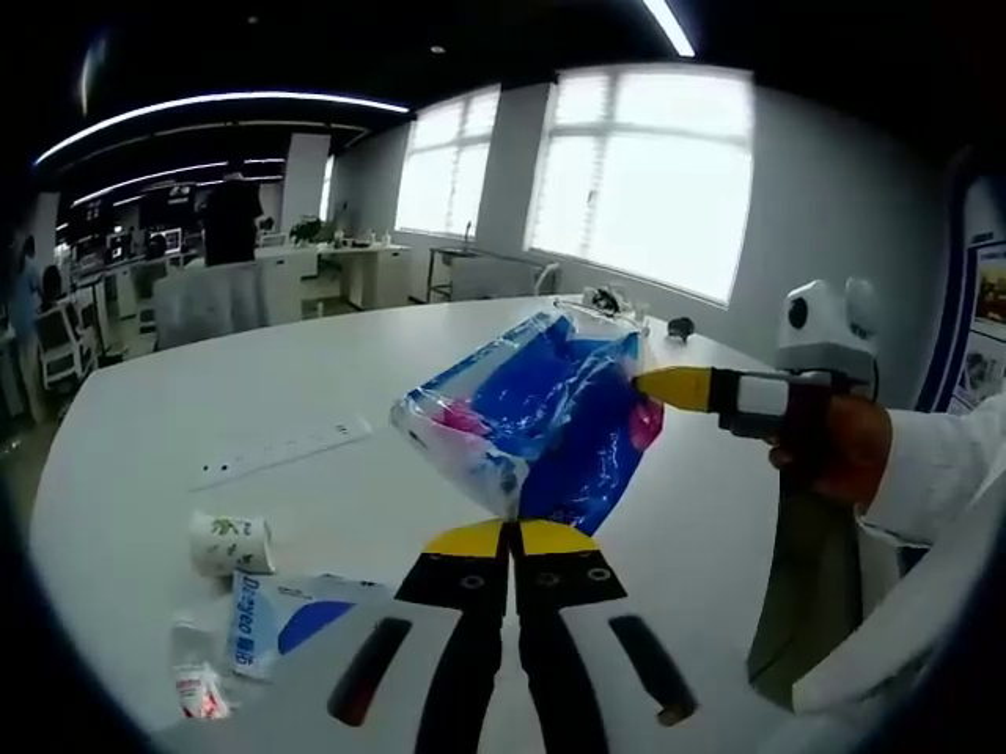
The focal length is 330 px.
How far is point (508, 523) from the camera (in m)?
0.111
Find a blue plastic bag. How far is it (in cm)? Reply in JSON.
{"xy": [539, 423], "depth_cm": 14.4}
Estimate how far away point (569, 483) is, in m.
0.136
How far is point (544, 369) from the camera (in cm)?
17.3
